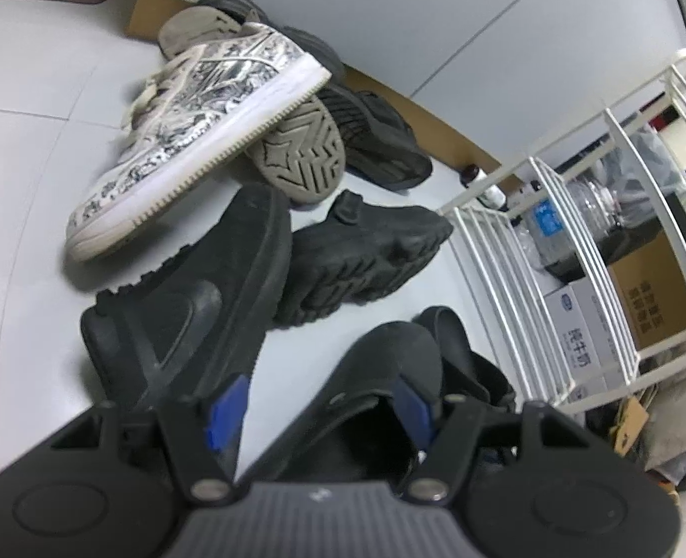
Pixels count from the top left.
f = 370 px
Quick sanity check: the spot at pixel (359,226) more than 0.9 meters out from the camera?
no

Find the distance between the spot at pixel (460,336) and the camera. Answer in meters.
approx. 0.490 meters

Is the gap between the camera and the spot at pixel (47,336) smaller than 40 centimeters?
yes

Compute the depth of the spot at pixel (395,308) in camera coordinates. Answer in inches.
approx. 19.1 inches

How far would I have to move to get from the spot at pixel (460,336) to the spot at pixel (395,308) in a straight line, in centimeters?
approx. 10.2 centimeters

